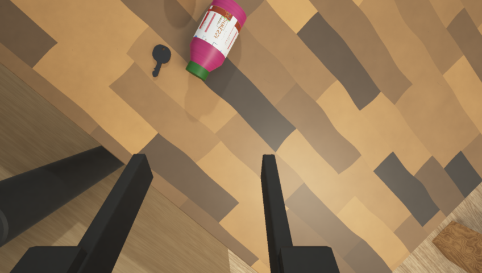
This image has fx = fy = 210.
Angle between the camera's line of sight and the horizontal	79°
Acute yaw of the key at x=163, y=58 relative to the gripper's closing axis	69°
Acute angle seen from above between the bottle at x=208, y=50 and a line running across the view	60°
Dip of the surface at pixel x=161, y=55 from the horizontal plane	0°
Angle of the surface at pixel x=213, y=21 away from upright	71°
